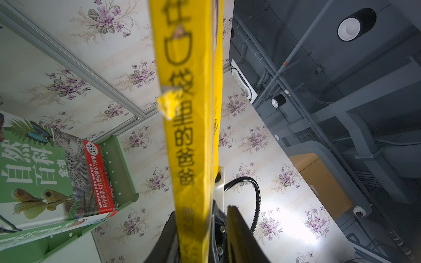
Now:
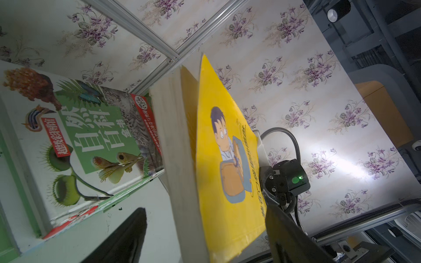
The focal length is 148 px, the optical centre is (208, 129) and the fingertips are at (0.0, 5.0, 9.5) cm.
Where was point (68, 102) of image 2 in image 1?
[12, 137]
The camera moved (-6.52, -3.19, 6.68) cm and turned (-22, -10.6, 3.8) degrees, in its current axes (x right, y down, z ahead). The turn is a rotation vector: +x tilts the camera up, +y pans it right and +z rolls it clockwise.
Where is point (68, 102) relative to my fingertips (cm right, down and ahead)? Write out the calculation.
In image 1: (12, 137)
Lens distortion: small
Corrected for the turn = (12, 137) rotated by (22, 10.6, -3.8) degrees = (67, 93)
Shift in y = 93 - 102 = -9 px, too small to triangulate
Depth ~ 19.9 cm
Right of the camera ~ -18.9 cm
Down from the camera ~ -3.4 cm
Offset = (right, down, depth) - fingertips = (-18.9, -3.4, 19.9) - (0.0, 5.0, 9.5) = (-18.9, -8.4, 10.4) cm
Between the fingers? no
